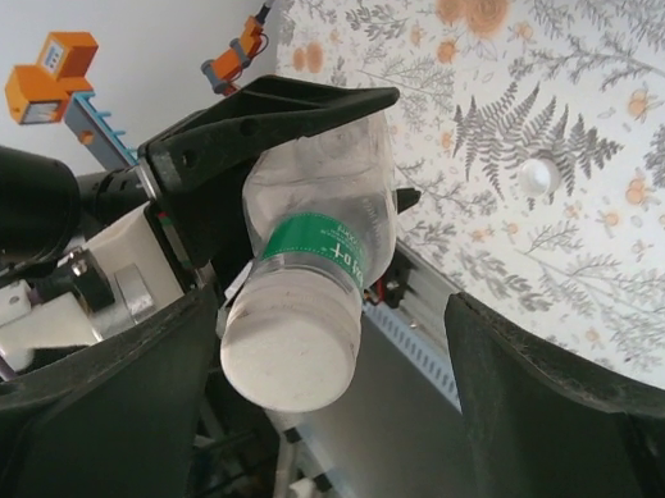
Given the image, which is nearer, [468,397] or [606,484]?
[606,484]

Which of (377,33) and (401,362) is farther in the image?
(401,362)

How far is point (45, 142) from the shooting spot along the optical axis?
67.4 centimetres

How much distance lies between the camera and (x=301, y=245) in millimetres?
162

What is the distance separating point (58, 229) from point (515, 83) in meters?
0.348

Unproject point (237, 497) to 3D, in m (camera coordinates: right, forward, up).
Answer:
(-0.632, 3.390, -1.656)

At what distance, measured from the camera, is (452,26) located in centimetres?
44.5

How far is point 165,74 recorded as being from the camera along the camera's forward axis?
72.0 cm

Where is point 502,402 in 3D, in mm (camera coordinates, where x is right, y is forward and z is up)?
(33, 99, -30)

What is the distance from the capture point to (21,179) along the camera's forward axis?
234 millimetres

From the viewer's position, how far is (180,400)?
114 mm

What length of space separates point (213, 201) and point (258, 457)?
3734 millimetres

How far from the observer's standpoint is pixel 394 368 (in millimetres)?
642

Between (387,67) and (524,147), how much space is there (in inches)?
7.55

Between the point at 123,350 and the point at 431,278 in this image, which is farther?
the point at 431,278

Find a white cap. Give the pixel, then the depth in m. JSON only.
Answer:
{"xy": [292, 359], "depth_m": 0.142}

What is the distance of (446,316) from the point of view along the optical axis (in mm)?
149

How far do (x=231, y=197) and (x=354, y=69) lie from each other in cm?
38.7
